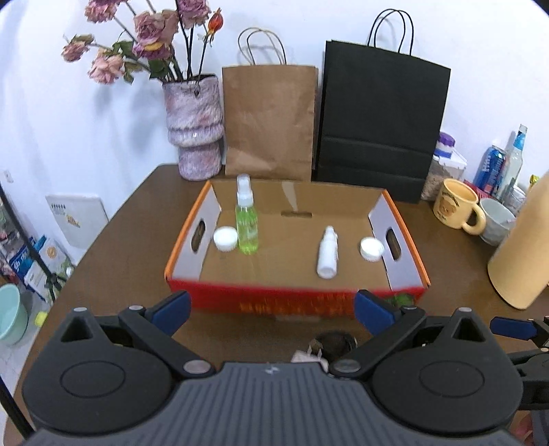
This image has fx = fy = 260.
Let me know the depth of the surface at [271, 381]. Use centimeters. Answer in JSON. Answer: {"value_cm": 5.4}
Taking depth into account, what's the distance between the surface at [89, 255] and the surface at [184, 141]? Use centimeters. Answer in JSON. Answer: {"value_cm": 31.0}
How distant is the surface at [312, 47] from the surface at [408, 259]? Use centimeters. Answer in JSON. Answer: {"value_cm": 47.3}
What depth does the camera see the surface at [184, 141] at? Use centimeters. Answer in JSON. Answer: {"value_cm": 50.8}
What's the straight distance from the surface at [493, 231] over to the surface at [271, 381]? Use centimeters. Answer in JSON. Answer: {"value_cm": 59.3}
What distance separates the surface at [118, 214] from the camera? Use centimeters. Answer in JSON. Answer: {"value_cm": 49.1}
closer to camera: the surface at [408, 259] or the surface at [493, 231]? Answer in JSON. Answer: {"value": "surface at [408, 259]"}
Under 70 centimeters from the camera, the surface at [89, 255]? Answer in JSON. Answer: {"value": true}
